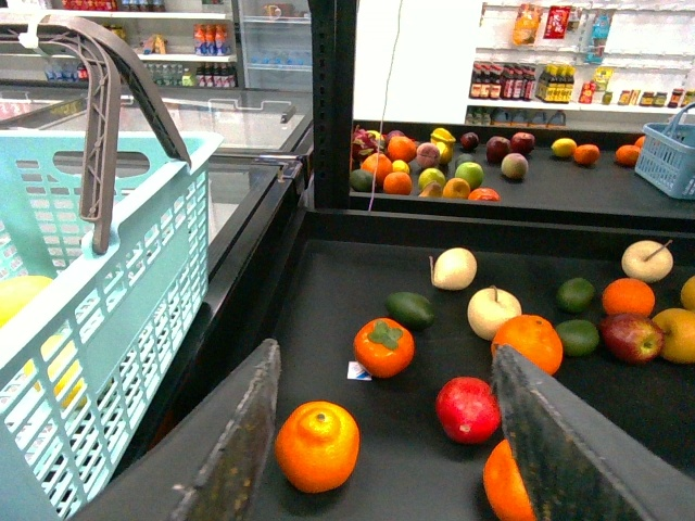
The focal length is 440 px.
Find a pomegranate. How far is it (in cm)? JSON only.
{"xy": [467, 408], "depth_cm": 50.9}
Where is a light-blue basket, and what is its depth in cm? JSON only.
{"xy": [99, 315], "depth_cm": 27.5}
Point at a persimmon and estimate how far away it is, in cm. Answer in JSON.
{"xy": [382, 347], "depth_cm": 60.4}
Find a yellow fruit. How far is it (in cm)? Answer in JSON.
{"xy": [690, 291], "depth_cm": 75.2}
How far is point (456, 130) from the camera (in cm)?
159.6
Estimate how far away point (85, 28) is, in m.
0.246
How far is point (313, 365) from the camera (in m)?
0.648
